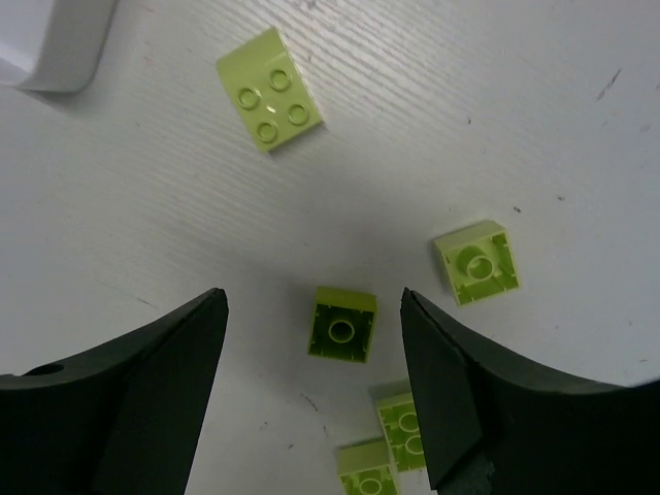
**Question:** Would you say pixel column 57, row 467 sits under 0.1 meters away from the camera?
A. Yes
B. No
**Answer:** A

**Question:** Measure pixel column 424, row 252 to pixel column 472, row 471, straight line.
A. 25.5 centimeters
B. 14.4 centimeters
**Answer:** B

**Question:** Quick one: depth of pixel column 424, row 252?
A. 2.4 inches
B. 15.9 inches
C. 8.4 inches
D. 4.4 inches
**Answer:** C

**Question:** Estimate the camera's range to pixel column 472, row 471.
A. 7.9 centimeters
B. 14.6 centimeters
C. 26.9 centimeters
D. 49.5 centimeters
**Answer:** A

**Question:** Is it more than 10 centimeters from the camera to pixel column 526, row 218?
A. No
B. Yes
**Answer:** B

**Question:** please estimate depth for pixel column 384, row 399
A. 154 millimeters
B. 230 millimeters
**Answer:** B

